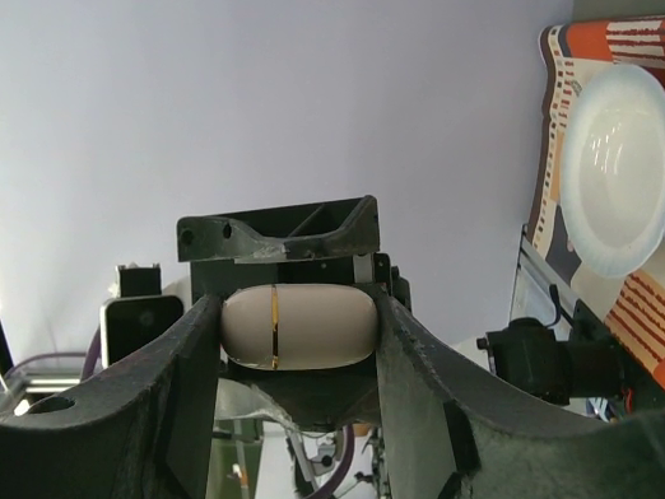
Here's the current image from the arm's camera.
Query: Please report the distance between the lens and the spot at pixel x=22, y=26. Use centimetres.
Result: About 67.9 centimetres
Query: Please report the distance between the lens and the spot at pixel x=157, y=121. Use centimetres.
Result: About 74.2 centimetres
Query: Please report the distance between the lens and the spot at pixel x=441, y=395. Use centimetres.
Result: About 7.9 centimetres
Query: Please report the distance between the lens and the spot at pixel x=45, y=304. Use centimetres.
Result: About 88.0 centimetres
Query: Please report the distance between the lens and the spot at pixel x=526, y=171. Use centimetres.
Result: About 78.5 centimetres
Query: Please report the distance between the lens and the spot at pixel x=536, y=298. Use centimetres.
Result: About 78.0 centimetres
